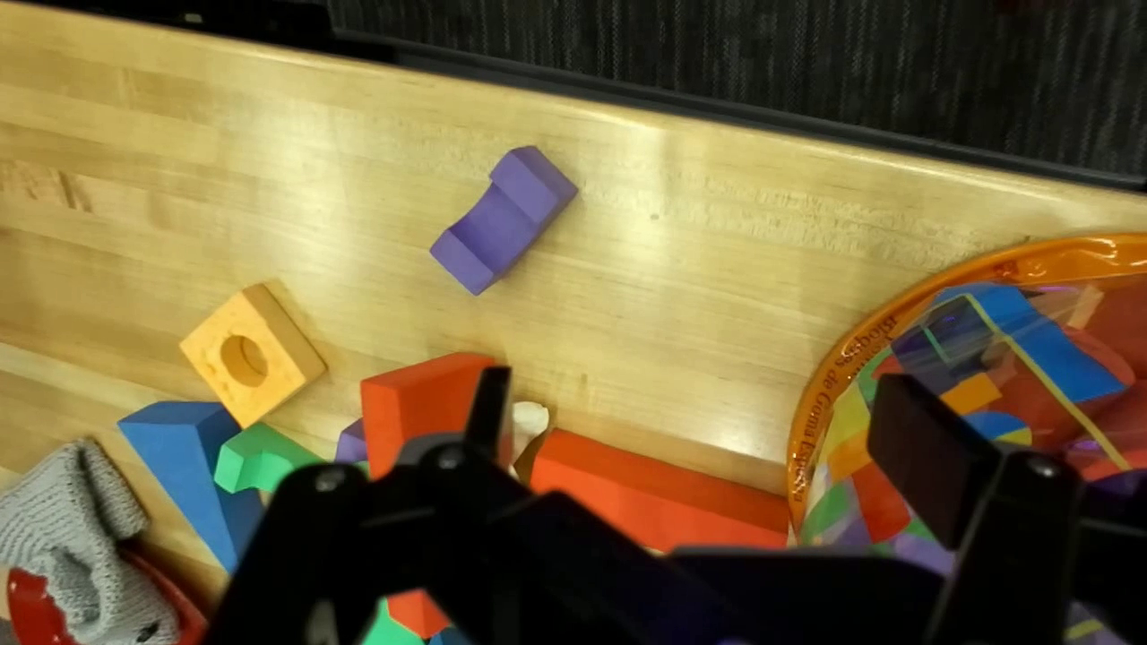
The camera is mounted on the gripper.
### Sliding the camera sideways to get the green block at pixel (261, 455) out of the shot quickest, which way should it move, left or right? Format: JSON
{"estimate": "right"}

### Suppose the blue triangle at pixel (176, 431) got nudged directly toward the long red block at pixel (675, 507). Would it move to the left or right in the image? Format: JSON
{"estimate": "right"}

### Suppose the image is rotated so its left edge becomes the top edge. Would the blue triangle at pixel (176, 431) be below or above the purple notched block at pixel (479, 247)? Format: JSON
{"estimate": "above"}

### After a 180-degree roll of the camera about its lens axis, is the long red block at pixel (675, 507) pictured to the right or left of the purple notched block at pixel (479, 247)? Format: JSON
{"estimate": "left"}

### After mirroring the image left-to-right, is the green block at pixel (261, 455) on the right or left side? Format: JSON
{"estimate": "right"}

